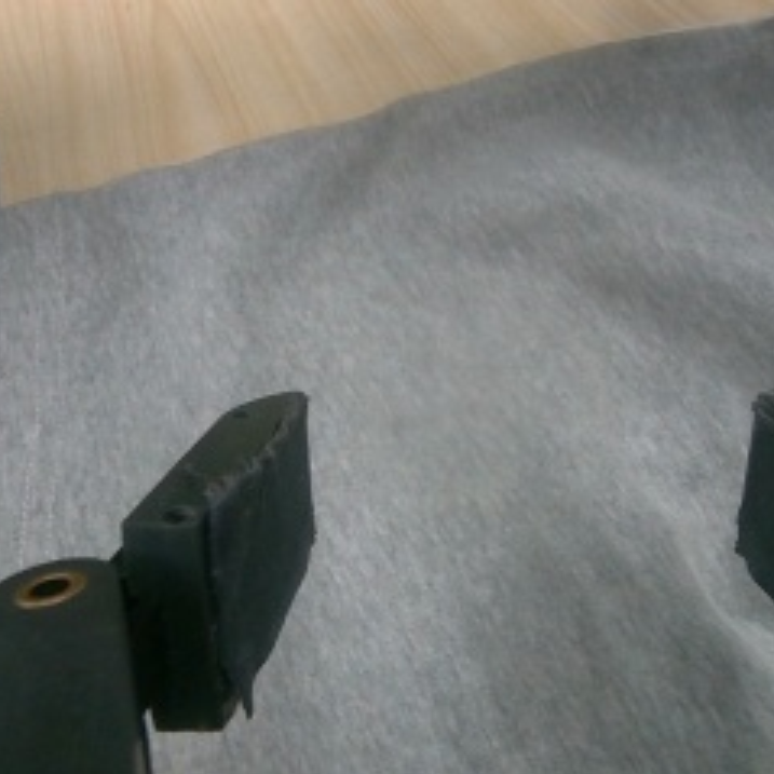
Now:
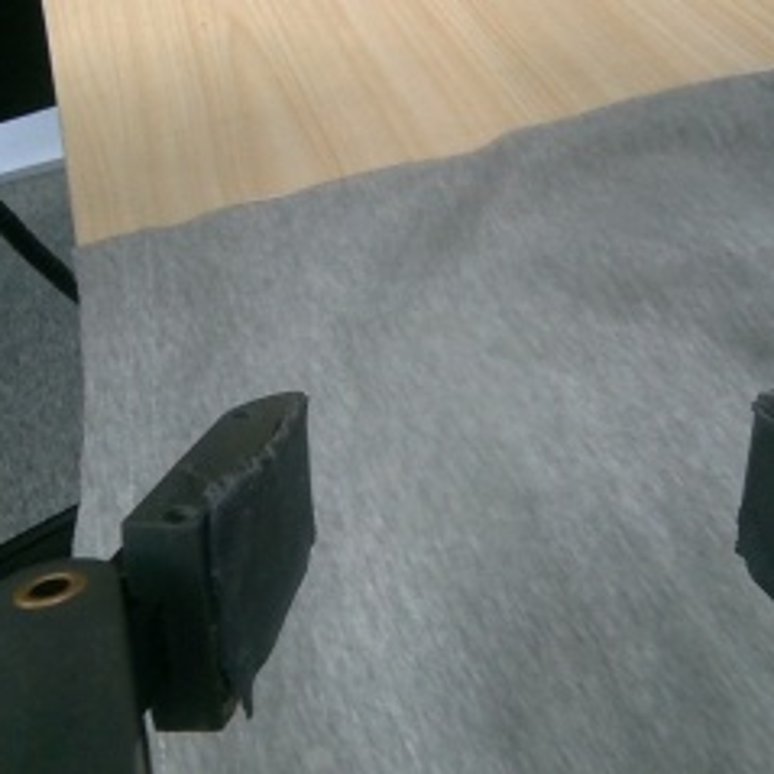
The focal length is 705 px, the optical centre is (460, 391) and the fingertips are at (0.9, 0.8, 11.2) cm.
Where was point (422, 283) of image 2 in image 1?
[314, 237]
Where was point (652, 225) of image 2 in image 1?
[519, 177]
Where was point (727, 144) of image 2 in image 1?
[598, 105]
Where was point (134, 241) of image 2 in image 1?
[45, 204]
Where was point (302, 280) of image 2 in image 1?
[203, 237]
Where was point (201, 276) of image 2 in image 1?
[109, 236]
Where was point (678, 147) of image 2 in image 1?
[555, 109]
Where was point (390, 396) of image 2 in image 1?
[280, 342]
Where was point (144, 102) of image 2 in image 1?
[67, 76]
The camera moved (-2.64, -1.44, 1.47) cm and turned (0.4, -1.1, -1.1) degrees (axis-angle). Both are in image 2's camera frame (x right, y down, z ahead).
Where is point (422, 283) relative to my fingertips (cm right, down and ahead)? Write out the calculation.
Match in image 1: (314, 237)
Lens distortion: small
Without the rotation = (314, 237) rotated by (-0.4, 1.1, 1.1) degrees = (331, 240)
Shift in x = 331 - 422 = -91 px
Pixels from centre = 331 - 460 = -129 px
Depth = (focal length * move right - pixels from centre * move ahead) / shift = (705 * (-2.64) - (-129) * 1.47) / (-91) = (-1861.2 - (-189.63)) / (-91) = -1671.57 / (-91) = 18.4 cm
Right of the camera = (x - centre x) * depth / focal length = (422 - 460) * 18.4 / 705 = -1.0 cm
Down from the camera = (y - centre y) * depth / focal length = (283 - 391) * 18.4 / 705 = -2.8 cm
From the fingertips = (right, down, depth) - fingertips = (-1.0, -2.8, 18.4) - (0.9, 0.8, 11.2) = (-1.9, -3.6, 7.2) cm
Would closing now pinch that exact spot? no
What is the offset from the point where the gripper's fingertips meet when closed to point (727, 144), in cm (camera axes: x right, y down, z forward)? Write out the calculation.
Match in image 1: (598, 105)
Lens distortion: small
Without the rotation = (598, 105) rotated by (-0.4, 1.1, 1.1) degrees = (617, 112)
Shift in x = 617 - 727 = -110 px
Pixels from centre = 617 - 460 = 157 px
Depth = (focal length * move right - pixels from centre * move ahead) / shift = (705 * (-2.64) - 157 * 1.47) / (-110) = (-1861.2 - 230.79) / (-110) = -2091.99 / (-110) = 19.0 cm
Right of the camera = (x - centre x) * depth / focal length = (727 - 460) * 19.0 / 705 = 7.2 cm
Down from the camera = (y - centre y) * depth / focal length = (144 - 391) * 19.0 / 705 = -6.7 cm
From the fingertips = (right, down, depth) - fingertips = (7.2, -6.7, 19.0) - (0.9, 0.8, 11.2) = (6.3, -7.5, 7.8) cm
Would closing now pinch that exact spot? no
